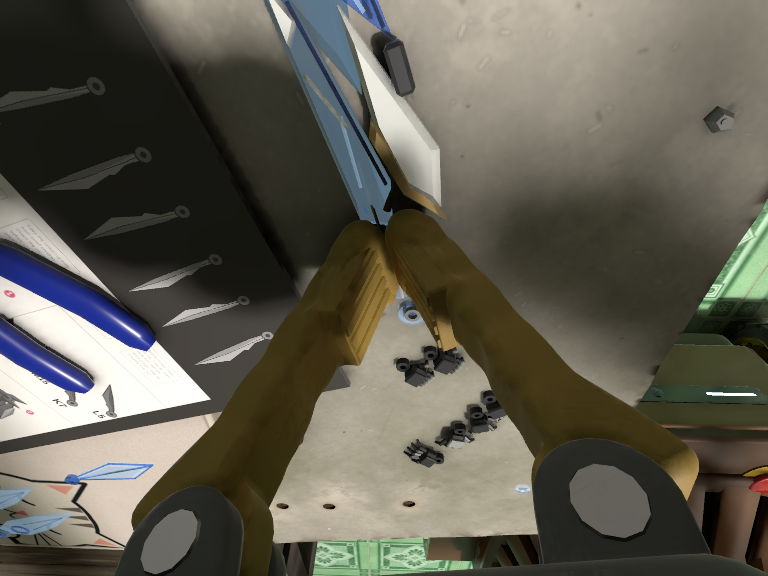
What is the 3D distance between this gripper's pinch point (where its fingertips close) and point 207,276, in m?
0.066

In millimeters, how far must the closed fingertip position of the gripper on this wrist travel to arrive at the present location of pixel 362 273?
26

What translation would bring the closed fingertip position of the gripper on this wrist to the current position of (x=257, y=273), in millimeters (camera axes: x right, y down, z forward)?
(-47, 8, 4)

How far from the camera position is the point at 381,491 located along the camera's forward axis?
245 millimetres

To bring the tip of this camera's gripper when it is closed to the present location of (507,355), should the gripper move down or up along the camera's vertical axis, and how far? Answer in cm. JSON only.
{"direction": "down", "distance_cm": 2.6}

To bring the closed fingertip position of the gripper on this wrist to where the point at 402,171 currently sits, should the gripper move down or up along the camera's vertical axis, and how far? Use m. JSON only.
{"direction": "up", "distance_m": 0.020}

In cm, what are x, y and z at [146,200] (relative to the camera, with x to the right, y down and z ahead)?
(-7.4, -2.7, 12.3)

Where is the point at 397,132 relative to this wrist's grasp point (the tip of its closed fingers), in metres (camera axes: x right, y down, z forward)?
(0.001, -0.028, -0.030)

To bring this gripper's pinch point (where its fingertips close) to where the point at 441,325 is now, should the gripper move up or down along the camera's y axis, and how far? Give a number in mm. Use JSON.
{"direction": "down", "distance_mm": 23}

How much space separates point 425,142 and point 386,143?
0.035 ft

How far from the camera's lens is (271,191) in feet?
0.414

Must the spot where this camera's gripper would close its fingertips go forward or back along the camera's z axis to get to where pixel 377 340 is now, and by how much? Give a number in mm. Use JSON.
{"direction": "forward", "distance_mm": 30}

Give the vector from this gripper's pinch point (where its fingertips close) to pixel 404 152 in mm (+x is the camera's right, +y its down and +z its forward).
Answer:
(3, -24, -27)

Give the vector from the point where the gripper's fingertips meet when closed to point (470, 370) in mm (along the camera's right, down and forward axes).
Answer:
(36, 50, 40)

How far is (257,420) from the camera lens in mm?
81

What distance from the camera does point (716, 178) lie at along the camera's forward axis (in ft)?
0.393

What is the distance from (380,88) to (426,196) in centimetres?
3.2

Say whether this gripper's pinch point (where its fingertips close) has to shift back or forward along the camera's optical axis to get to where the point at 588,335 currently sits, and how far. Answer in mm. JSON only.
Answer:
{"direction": "forward", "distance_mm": 25}

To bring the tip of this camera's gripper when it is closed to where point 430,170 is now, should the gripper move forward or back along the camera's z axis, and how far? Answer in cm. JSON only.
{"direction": "back", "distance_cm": 2.4}
